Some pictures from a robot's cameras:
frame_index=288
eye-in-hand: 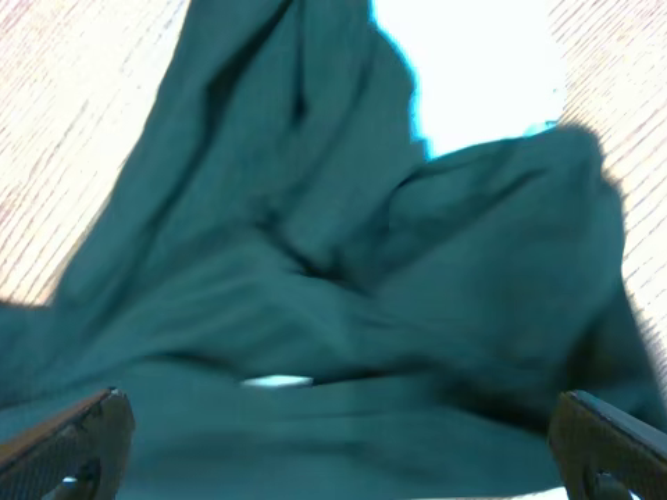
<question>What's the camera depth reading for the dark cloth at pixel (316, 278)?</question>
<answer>30.4 cm, roughly.</answer>
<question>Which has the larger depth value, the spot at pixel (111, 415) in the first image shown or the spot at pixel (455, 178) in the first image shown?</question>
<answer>the spot at pixel (455, 178) in the first image shown</answer>
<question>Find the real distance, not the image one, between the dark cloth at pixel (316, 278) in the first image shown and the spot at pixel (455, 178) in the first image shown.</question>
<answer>Straight line: 11.2 cm.</answer>
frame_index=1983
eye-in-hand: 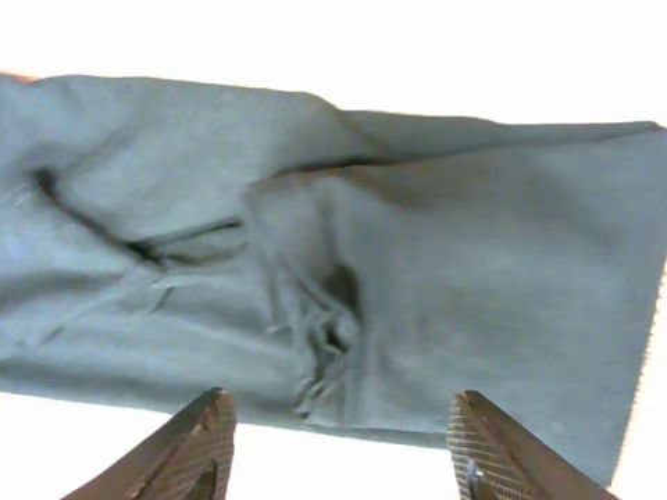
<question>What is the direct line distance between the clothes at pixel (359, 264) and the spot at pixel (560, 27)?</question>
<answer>Roughly 13.3 cm.</answer>
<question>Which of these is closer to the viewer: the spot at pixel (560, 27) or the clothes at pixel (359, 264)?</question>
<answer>The closer one is the spot at pixel (560, 27).</answer>
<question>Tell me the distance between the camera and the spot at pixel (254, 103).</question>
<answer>21.0 cm.</answer>
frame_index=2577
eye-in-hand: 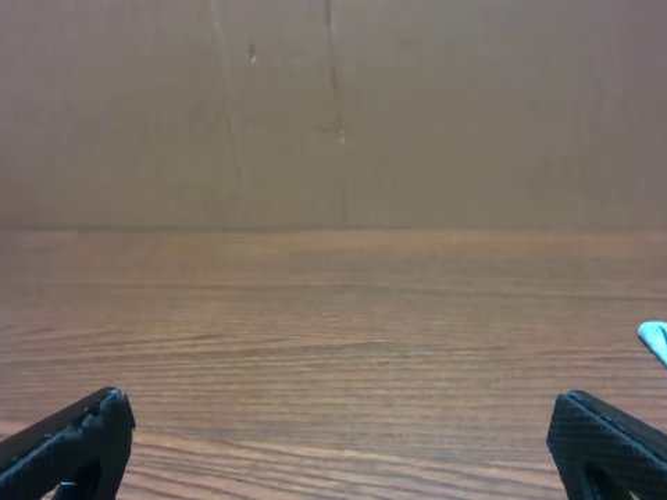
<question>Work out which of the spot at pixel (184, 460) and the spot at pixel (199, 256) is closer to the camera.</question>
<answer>The spot at pixel (184, 460) is nearer the lens.</answer>
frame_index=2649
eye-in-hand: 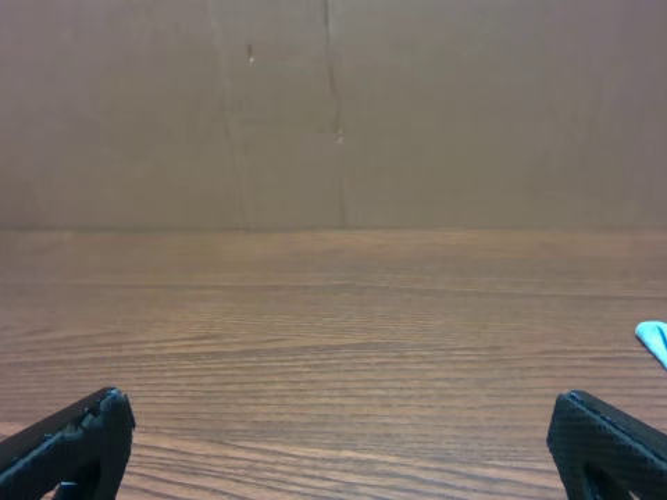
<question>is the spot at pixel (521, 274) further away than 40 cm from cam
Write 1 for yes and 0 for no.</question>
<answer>1</answer>
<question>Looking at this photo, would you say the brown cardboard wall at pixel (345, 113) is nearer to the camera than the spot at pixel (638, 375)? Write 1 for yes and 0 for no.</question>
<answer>0</answer>
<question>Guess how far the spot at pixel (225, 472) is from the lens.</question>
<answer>Maybe 29.7 cm.</answer>
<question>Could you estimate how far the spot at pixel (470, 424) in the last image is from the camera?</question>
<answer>That's 31.6 cm.</answer>
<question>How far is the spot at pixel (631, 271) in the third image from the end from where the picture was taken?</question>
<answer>About 20.3 cm from the camera.</answer>
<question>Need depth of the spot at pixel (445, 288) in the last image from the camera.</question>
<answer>It's roughly 48.2 cm from the lens.</answer>
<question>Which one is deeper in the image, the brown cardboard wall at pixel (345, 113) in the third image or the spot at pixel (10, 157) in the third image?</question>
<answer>It's the spot at pixel (10, 157) in the third image.</answer>
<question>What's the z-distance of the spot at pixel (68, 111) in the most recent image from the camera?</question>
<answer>Around 63.7 cm.</answer>
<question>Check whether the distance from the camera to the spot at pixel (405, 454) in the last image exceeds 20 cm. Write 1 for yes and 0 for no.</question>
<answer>1</answer>
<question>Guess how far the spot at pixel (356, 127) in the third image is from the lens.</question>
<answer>57.9 cm, roughly.</answer>
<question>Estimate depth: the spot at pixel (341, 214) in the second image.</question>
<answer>Maybe 21.5 cm.</answer>
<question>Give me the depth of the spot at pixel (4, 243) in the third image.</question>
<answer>Close to 70.4 cm.</answer>
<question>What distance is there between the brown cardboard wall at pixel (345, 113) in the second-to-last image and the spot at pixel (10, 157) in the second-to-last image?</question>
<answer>It's about 52.6 cm.</answer>
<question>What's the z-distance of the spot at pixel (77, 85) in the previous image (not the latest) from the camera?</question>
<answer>The depth is 61.9 cm.</answer>
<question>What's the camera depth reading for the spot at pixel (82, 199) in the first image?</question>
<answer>Approximately 33.6 cm.</answer>
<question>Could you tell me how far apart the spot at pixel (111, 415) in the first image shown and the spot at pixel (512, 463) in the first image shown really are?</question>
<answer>~26.9 cm</answer>
